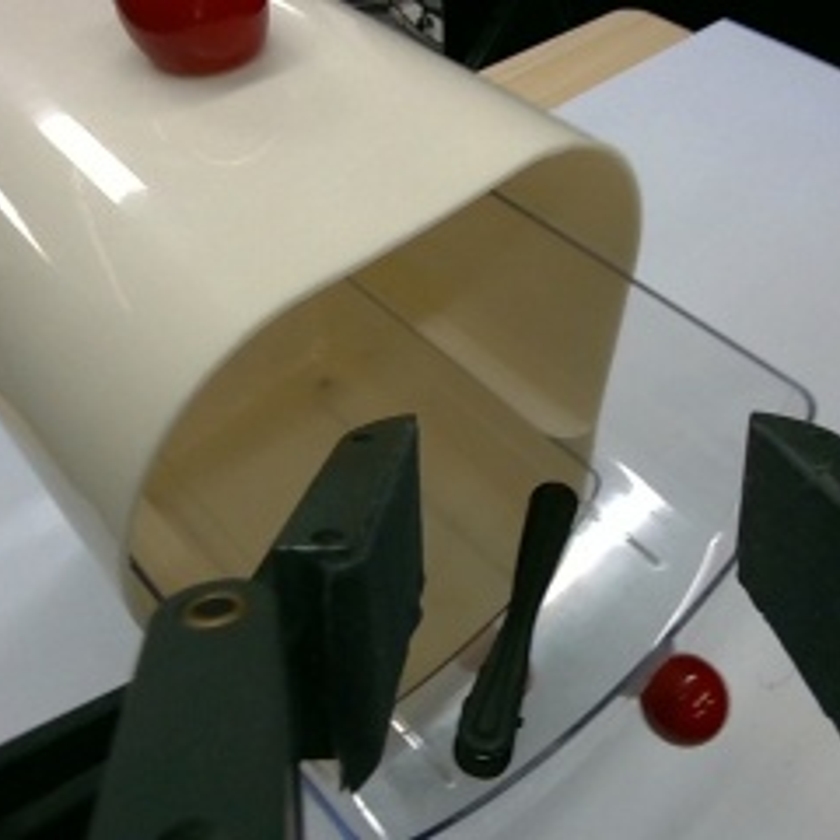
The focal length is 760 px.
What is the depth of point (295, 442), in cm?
32.1
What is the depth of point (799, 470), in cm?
8.8
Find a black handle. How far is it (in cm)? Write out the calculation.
Position in the image: (516, 638)
Edges: (474, 776), (561, 484)
Apparent size = √((561 − 474)² + (776 − 484)²) = 305 px
Physical size ≈ 7.7 cm
Depth = focal length × physical size ÷ apparent size = 760 × 7.7 ÷ 305 = 19.2 cm
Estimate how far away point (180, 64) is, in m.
0.132
